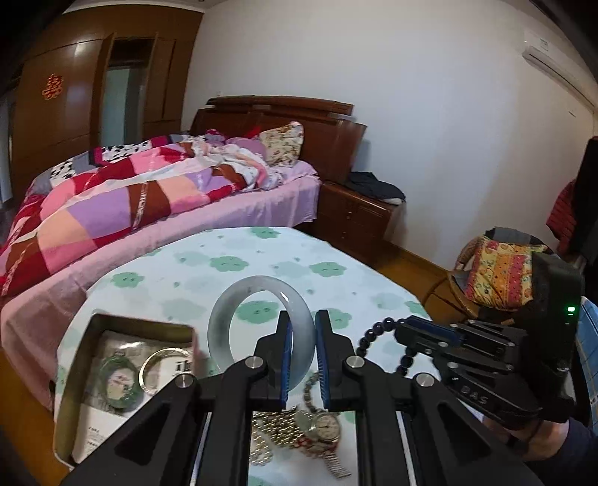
[request] Find the wristwatch and give the pixel. If something is missing from the image, reply 'missing'.
[reply] (325,430)
